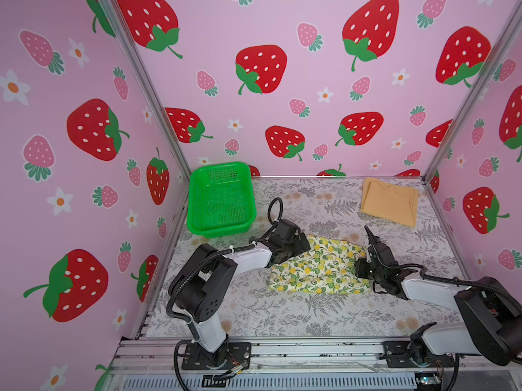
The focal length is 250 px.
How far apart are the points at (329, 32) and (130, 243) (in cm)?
94.6
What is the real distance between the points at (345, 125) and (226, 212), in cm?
64.0
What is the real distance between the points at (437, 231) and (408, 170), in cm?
35.8
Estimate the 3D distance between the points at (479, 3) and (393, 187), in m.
0.698
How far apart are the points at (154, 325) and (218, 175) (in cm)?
65.5
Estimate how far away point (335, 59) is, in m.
0.863
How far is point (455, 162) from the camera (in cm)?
106.2
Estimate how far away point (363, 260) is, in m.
0.838
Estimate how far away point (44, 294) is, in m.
0.549
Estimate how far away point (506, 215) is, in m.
0.797
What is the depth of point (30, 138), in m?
0.520
